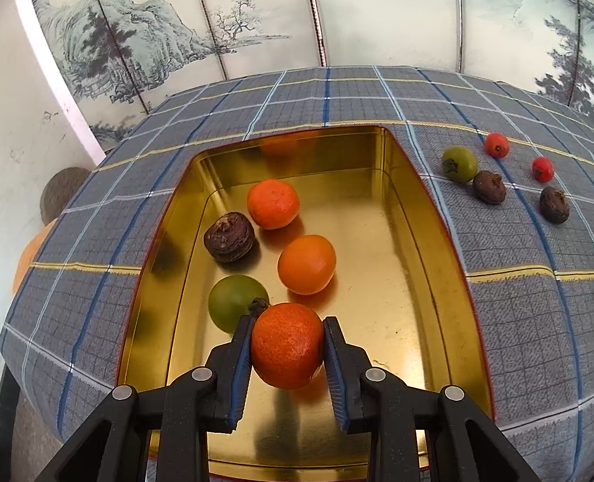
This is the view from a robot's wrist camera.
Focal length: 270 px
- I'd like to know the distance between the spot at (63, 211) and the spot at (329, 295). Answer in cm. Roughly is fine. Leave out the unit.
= 46
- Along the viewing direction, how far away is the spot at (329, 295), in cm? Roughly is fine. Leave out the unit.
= 17
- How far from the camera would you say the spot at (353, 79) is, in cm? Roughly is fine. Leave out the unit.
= 44
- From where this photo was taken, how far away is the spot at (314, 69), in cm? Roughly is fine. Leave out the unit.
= 52
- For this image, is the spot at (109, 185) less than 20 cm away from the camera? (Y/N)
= N
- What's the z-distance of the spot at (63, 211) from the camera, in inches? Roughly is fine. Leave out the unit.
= 13
